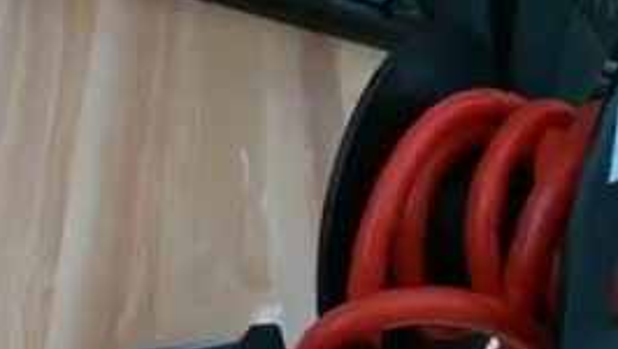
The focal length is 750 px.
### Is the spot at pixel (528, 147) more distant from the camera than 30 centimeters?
No

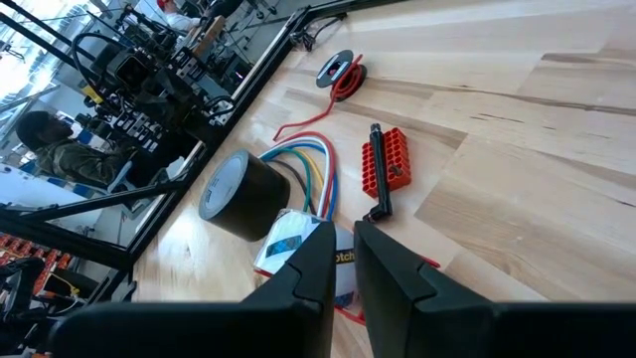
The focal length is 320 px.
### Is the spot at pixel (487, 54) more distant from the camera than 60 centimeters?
No

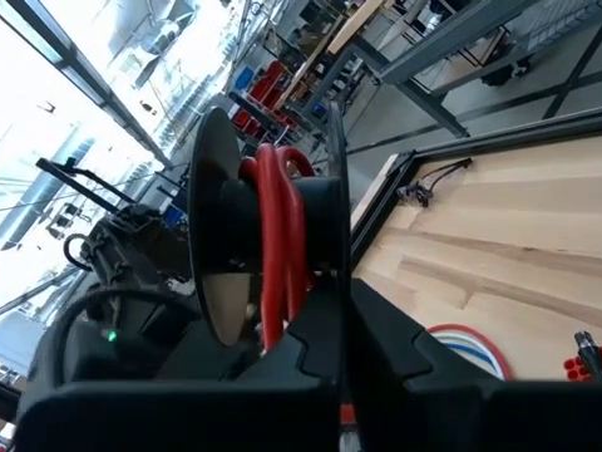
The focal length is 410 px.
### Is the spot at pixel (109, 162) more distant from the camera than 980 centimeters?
No

